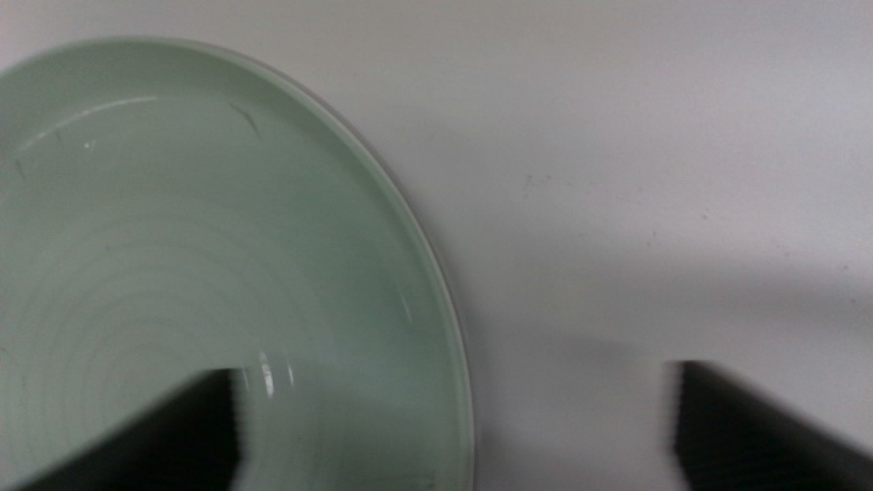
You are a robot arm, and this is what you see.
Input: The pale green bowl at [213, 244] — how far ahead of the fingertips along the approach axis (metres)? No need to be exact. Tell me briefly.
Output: 0.05m or so.
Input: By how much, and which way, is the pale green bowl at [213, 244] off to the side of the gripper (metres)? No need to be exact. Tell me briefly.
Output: Close to 0.06m to the left.
